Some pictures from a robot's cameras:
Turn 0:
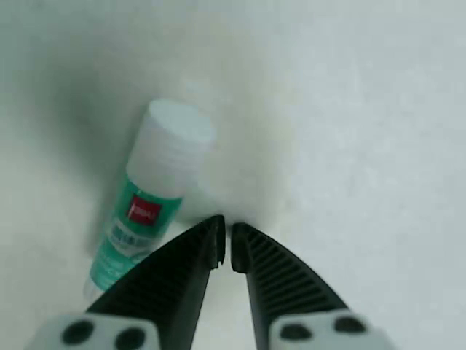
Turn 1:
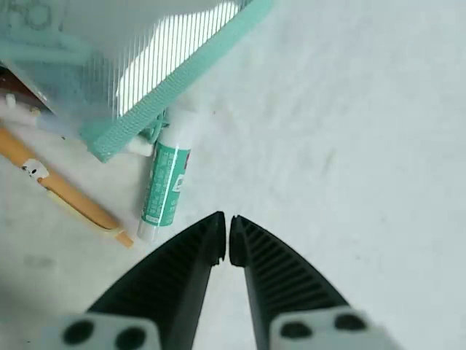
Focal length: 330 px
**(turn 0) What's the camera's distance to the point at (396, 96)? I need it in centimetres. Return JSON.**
{"estimate_cm": 10.4}

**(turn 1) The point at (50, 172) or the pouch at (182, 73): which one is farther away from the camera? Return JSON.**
{"estimate": "point at (50, 172)"}

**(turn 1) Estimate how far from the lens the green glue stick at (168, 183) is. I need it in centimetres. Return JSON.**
{"estimate_cm": 18.0}

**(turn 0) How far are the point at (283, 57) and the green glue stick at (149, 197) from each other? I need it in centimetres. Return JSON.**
{"estimate_cm": 6.7}

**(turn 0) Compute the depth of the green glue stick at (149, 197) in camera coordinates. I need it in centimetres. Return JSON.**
{"estimate_cm": 12.0}

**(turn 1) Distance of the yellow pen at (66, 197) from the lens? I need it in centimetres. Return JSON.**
{"estimate_cm": 19.1}

